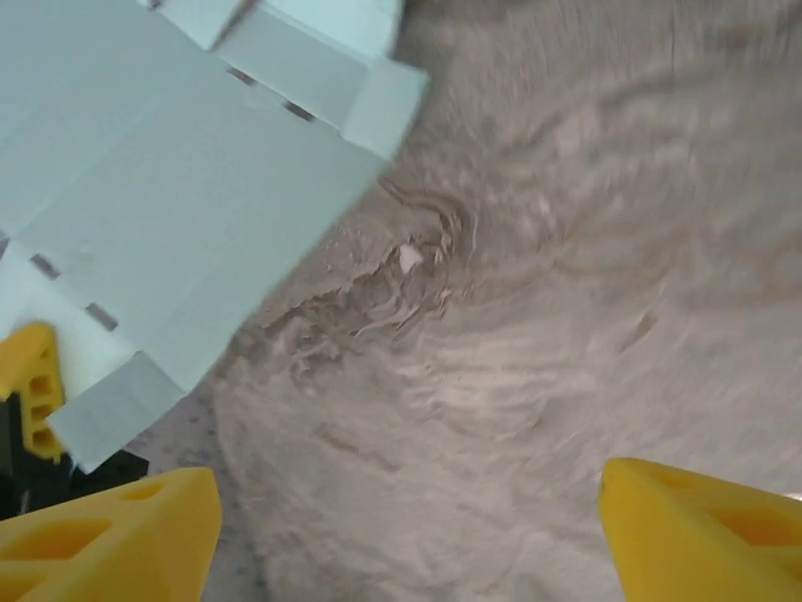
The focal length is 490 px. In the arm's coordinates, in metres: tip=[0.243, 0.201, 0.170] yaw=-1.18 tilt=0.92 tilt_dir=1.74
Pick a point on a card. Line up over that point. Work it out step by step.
Card: pixel (188, 188)
Where the gripper would land: (725, 325)
Error right in the image ≈ -0.199 m
Error up in the image ≈ 0.052 m
Image right, in the arm's axes = (cos(yaw), sin(yaw)) = (cos(-1.18), sin(-1.18)) = (0.381, -0.925)
Image up, in the arm's axes = (-sin(yaw), cos(yaw)) = (0.925, 0.381)
Move = error right × image right + error up × image up = -0.199 × (0.381, -0.925) + 0.052 × (0.925, 0.381) = (-0.028, 0.204) m
Target = tip + move = (0.243, 0.201) + (-0.028, 0.204) = (0.215, 0.405) m
Distance to move = √((-0.028)² + 0.204²) = 0.206 m
Lined up before the move (within 0.02 m)? 0.206 ≥ 0.02, so no
